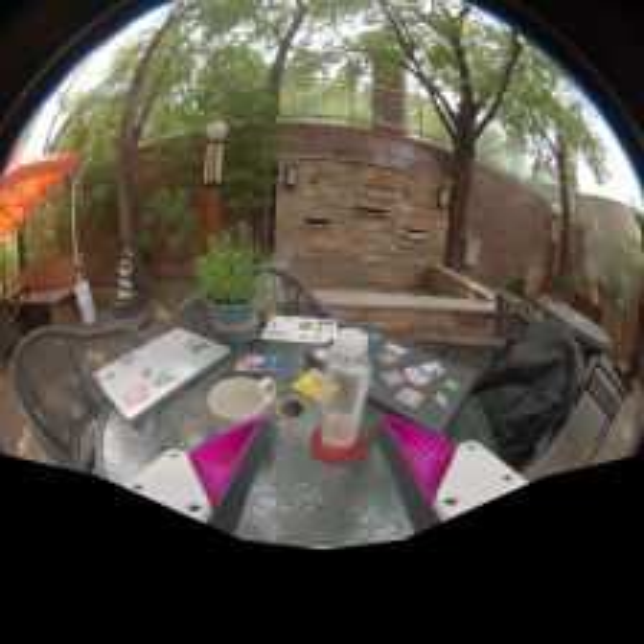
[request] What's the z-distance of the surface at (323,251) from the camera (m)? Leave out the unit.
[reply] 3.05
[request] Quick one: depth of the surface at (493,309) (m)? Leave out the unit.
[reply] 1.94
[request] Where along the depth axis is the surface at (225,168), counting from the camera (m)? Leave out the unit.
[reply] 2.02
[request] Which has the lower depth value, the surface at (392,487) or the surface at (329,447)?
[reply] surface at (392,487)
[request] Would you say the surface at (188,265) sits under 1.1 m away from the camera? (yes/no)
[reply] no
[request] Estimate depth: the surface at (309,360). Give it in m. Leave out the unit.
[reply] 0.60
